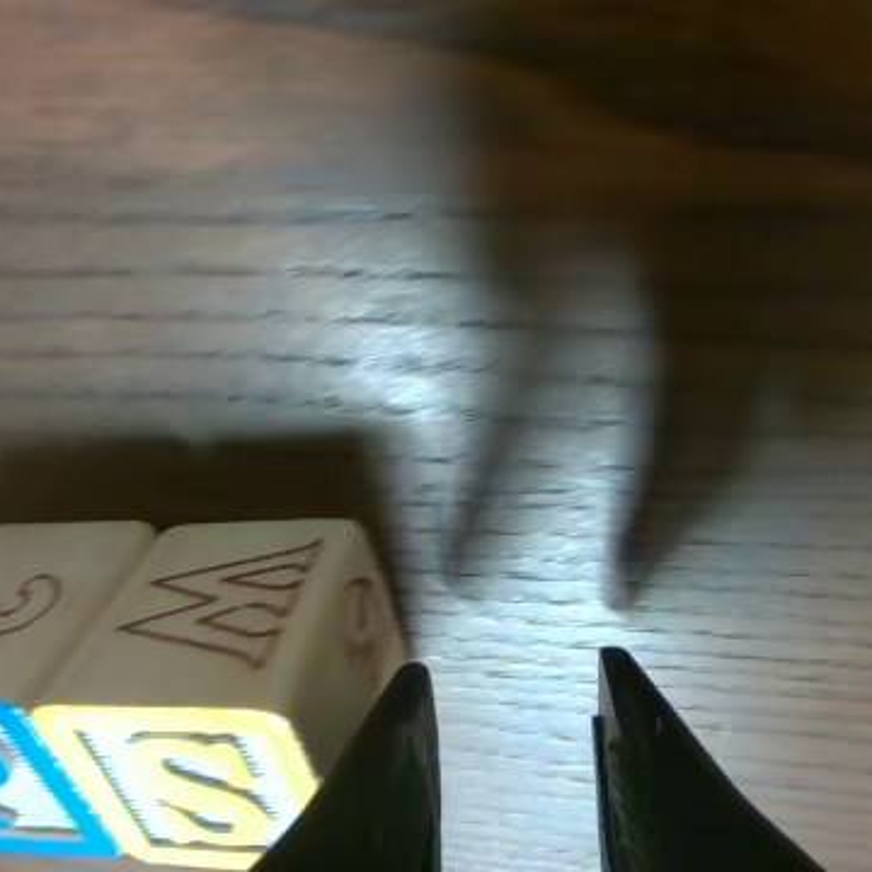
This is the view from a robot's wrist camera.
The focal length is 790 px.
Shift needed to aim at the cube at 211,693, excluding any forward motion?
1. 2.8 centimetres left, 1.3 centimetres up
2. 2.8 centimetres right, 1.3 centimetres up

1

